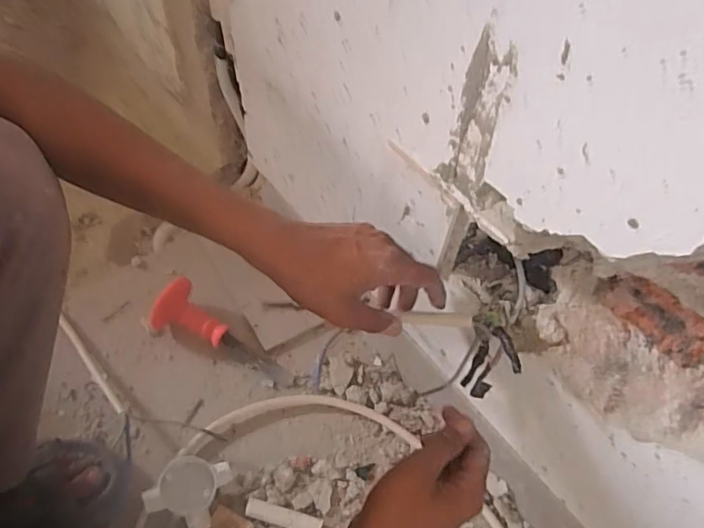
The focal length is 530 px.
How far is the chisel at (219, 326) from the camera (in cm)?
71.3
